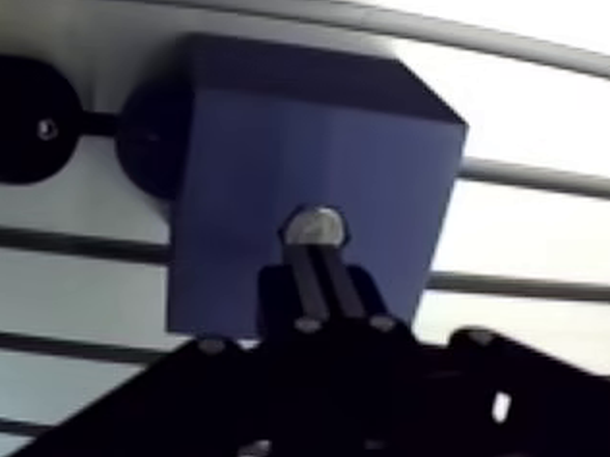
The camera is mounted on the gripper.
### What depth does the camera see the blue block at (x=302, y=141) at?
About 7.6 inches from the camera.

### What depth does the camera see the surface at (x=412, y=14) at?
About 9.9 inches from the camera.

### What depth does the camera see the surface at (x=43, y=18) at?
About 9.1 inches from the camera.

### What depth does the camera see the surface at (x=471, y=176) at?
About 11.3 inches from the camera.

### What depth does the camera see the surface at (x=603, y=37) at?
About 10.4 inches from the camera.

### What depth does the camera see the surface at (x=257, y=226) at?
About 7.9 inches from the camera.

